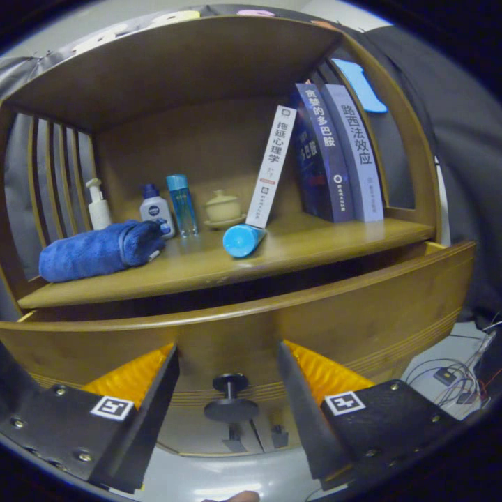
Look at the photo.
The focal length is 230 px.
direction to move the rolled blue towel seen at (100,251) to reach the drawer seen at (335,314), left or right: right
the rolled blue towel seen at (100,251) is the destination; in depth from the camera, the white pump bottle seen at (99,206) goes closer
The rolled blue towel seen at (100,251), compared to the small lidded pot seen at (223,207), appears on the left side in the image.
